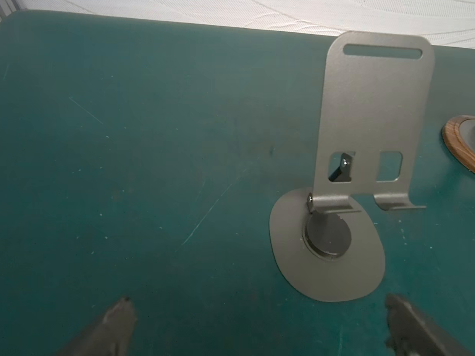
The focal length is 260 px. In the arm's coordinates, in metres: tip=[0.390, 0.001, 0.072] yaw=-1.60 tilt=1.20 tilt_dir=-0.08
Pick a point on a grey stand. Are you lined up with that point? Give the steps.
Grey stand: at (325, 240)
Spot straight below the gripper: (245, 350)
Gap right in the picture: about 0.055 m
Gap up in the picture: about 0.061 m
Picture right, in the arm's axes = (cos(yaw), sin(yaw)) = (cos(-1.60), sin(-1.60)) = (-0.029, -1.000)
Picture up, in the arm's axes = (-sin(yaw), cos(yaw)) = (1.000, -0.029)
Move = gap right * picture right + gap up * picture up = 0.055 * (-0.029, -1.000) + 0.061 * (1.000, -0.029) = (0.059, -0.057) m
Target = tip + move = (0.390, 0.001) + (0.059, -0.057) = (0.449, -0.056) m
Distance to move = sqrt(0.059^2 + (-0.057)^2) = 0.082 m
Lined up (within 0.02 m)? 0.082 >= 0.02, so no
